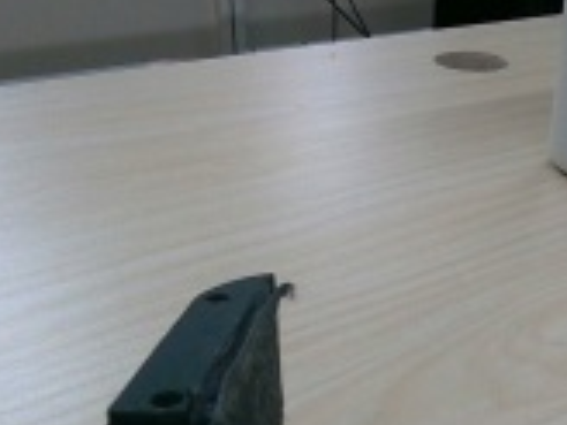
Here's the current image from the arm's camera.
depth reading for the surface at 278,108 = 40.4 cm.
est. distance the surface at 468,70 to the surface at 309,198 = 21.5 cm.
estimated depth of the surface at 264,240 = 27.5 cm.
the surface at 516,115 observed depth = 39.2 cm.
the surface at 309,198 depth from viewpoint = 30.6 cm.
viewer distance to the surface at 115,98 = 41.8 cm.
the surface at 468,70 range from camera = 47.2 cm.
